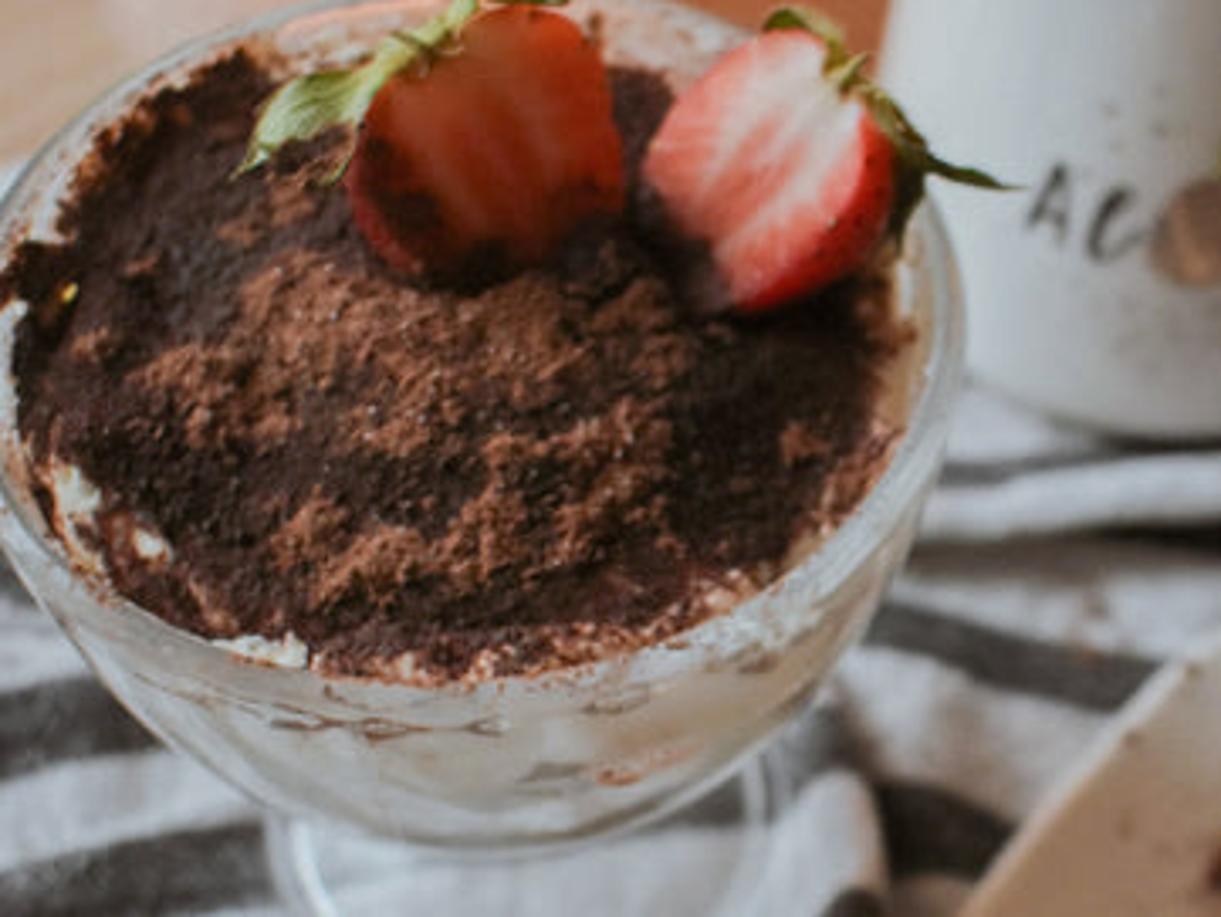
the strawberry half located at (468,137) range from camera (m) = 0.339
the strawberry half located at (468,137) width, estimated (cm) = 3.0
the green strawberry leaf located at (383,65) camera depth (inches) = 13.0
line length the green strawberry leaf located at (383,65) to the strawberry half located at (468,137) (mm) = 14
